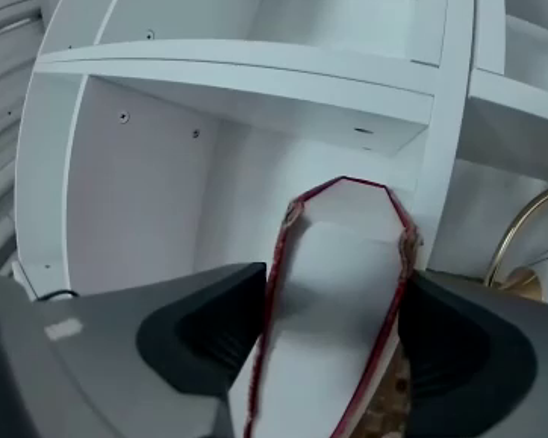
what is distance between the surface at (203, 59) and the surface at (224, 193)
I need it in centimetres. About 30.4 cm, straight-line.
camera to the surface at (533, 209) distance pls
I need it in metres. Roughly 0.136 m from the viewpoint.
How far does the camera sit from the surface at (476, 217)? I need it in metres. That's 0.277 m.
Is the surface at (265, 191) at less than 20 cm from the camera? No
